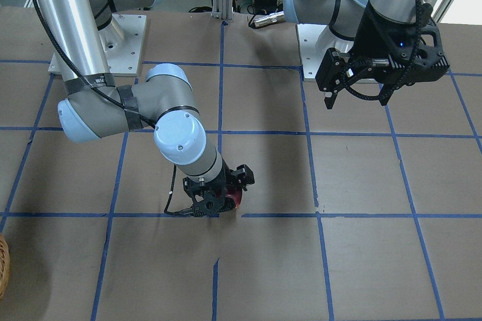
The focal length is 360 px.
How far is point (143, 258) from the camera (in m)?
0.796
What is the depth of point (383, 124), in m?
1.006
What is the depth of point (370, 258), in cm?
82.1
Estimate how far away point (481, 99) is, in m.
1.084
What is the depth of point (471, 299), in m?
0.784
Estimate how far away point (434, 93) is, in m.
1.078
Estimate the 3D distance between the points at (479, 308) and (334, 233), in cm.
33.6
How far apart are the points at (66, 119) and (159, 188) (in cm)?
33.9
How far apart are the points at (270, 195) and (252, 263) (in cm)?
17.3
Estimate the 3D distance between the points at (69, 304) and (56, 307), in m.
0.025
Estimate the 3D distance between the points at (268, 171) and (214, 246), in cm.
23.4
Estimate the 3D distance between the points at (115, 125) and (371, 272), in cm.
62.1
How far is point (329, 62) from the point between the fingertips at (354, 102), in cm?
11.2
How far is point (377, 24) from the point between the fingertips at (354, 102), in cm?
16.4
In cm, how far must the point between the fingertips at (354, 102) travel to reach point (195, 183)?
31.7
